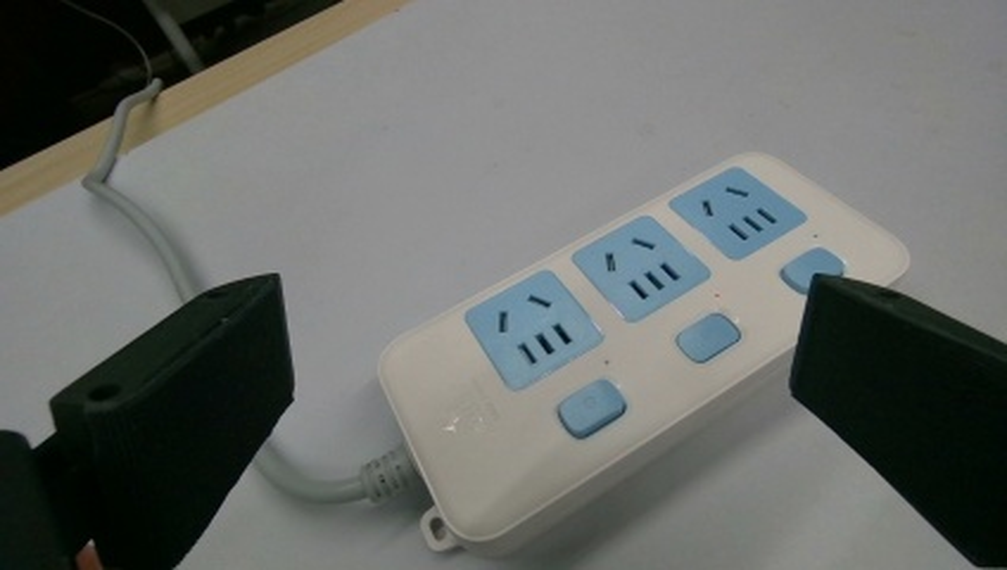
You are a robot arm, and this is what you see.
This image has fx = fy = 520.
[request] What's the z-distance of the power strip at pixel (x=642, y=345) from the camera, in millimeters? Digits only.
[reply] 156
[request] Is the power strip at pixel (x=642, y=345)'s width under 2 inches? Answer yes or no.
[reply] No.
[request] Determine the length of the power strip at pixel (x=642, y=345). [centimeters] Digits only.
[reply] 16.4
